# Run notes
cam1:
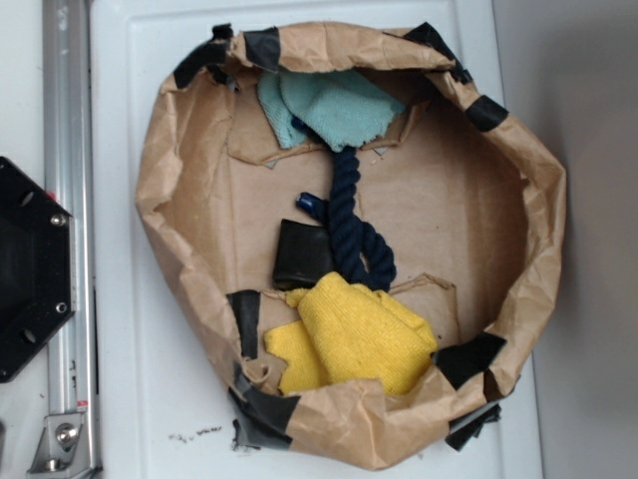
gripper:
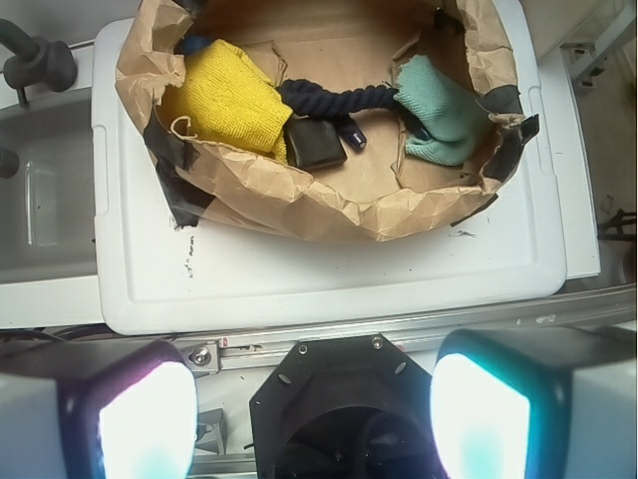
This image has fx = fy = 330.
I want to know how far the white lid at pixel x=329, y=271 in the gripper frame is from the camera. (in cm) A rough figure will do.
27
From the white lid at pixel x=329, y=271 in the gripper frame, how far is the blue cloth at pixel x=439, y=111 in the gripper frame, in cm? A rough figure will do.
16
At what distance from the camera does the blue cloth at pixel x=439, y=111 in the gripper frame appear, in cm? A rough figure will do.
26
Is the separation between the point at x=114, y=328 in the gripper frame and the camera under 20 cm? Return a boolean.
False
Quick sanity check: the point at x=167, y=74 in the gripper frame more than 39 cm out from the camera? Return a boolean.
False
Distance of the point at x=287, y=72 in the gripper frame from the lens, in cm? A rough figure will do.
29
